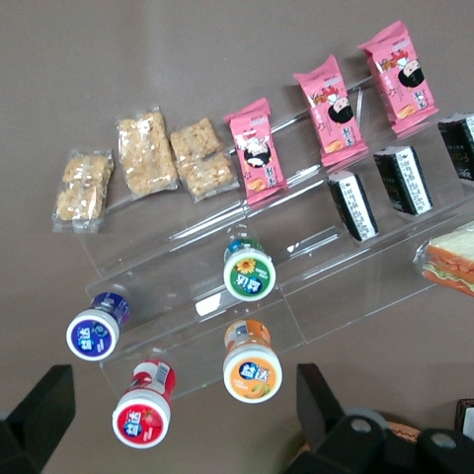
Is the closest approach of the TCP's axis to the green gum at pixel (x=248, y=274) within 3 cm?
No.
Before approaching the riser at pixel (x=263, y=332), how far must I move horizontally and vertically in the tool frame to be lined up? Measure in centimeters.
Shift 6.4 cm right and 8.3 cm down.
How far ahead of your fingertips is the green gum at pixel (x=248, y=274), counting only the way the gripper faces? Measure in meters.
That'd be 0.249 m.
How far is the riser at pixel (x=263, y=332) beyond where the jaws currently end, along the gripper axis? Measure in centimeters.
It's 25.3 cm.
